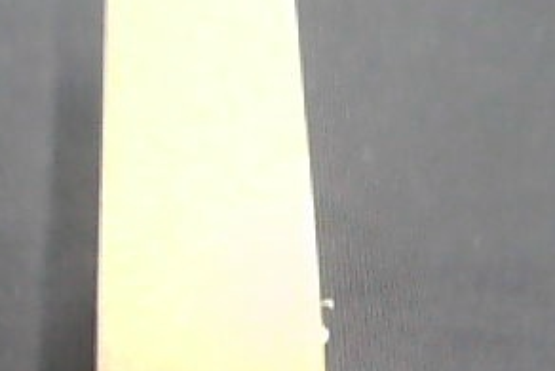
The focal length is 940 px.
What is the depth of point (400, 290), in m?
0.40
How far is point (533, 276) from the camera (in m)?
0.41
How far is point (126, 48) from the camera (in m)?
0.26
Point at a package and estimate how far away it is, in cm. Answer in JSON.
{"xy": [206, 233], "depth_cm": 23.3}
